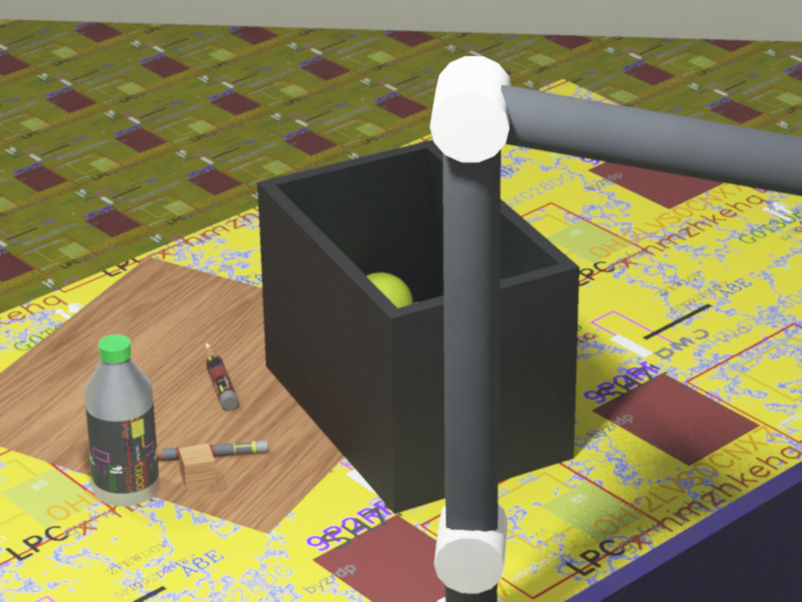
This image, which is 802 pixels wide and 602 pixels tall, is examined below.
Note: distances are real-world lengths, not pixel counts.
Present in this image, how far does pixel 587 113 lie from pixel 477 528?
1.310 feet

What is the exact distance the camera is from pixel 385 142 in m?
4.938

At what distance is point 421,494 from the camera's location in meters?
2.309

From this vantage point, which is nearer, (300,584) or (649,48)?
(300,584)

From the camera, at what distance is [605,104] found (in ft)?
6.067

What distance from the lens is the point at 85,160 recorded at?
488.3 cm

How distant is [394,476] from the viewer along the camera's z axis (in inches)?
89.86

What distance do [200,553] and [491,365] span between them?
0.435m

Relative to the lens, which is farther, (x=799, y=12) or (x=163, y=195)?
(x=799, y=12)

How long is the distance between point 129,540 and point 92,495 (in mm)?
86

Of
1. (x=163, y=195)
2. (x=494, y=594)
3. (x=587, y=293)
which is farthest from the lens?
(x=163, y=195)

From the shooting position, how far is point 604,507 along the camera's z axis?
90.97 inches

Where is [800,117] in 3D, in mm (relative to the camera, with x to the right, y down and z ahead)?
(836, -383, 5015)

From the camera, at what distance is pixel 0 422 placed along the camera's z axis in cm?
244.9

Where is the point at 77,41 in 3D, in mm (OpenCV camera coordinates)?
(-726, -582, 5381)

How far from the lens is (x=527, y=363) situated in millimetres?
2295

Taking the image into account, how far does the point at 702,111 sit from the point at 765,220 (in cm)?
227.8

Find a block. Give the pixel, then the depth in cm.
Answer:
[197,466], 233.3 cm
